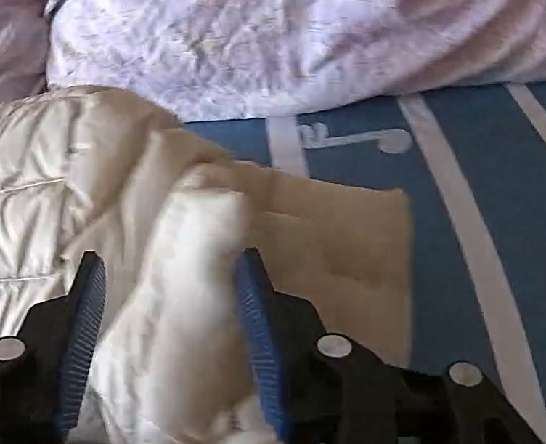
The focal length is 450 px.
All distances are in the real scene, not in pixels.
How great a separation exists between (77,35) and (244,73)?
17.5 cm

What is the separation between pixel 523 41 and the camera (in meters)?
0.381

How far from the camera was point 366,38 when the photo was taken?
1.198 feet

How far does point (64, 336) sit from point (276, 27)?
1.139 feet

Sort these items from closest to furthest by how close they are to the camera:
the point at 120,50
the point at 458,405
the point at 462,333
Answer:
the point at 458,405
the point at 462,333
the point at 120,50

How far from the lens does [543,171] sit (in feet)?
1.161

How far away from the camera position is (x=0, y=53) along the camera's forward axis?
1.266 ft

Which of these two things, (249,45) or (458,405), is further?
(249,45)

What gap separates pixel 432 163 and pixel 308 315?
1.025 ft

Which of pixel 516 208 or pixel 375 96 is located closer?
pixel 516 208

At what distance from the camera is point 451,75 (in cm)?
39.6

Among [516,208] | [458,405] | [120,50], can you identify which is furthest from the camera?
[120,50]

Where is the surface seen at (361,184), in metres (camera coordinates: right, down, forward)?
(0.074, -0.029, 0.366)

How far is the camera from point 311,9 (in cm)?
35.4

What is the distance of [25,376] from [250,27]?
357 mm

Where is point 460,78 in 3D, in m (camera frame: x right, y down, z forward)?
(0.194, -0.131, 0.405)

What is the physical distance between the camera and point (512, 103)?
1.339 feet

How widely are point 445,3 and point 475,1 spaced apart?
0.121ft

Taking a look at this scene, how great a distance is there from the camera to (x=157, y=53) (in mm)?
384

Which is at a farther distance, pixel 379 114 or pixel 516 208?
pixel 379 114

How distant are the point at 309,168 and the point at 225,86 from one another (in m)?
0.113

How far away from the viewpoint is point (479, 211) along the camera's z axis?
0.338 meters

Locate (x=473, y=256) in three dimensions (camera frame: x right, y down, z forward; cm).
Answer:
(15.3, 3.0, 31.6)
